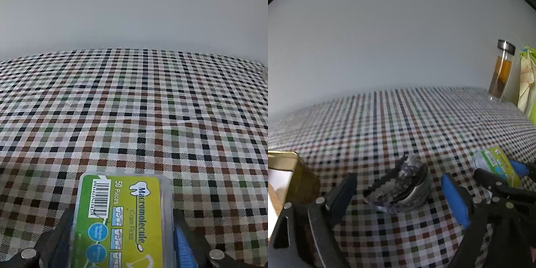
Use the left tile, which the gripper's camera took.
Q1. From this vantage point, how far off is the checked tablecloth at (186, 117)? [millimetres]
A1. about 193 mm

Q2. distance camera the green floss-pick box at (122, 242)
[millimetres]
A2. about 86 mm

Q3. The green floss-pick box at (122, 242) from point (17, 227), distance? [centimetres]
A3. about 7 cm

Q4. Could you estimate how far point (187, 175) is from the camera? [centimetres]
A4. about 14 cm

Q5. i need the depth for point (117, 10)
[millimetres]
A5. about 276 mm

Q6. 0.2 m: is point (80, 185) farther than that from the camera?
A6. no

